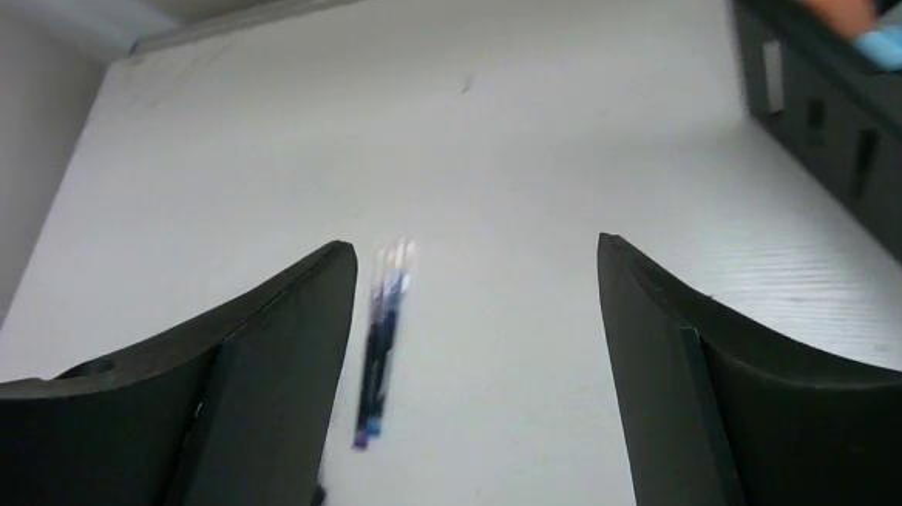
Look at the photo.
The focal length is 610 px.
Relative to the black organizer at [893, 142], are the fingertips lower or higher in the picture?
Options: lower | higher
lower
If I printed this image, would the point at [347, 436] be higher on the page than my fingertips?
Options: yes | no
no
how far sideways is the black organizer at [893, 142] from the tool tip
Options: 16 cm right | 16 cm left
16 cm right
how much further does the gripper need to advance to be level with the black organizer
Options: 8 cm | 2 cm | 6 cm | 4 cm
8 cm
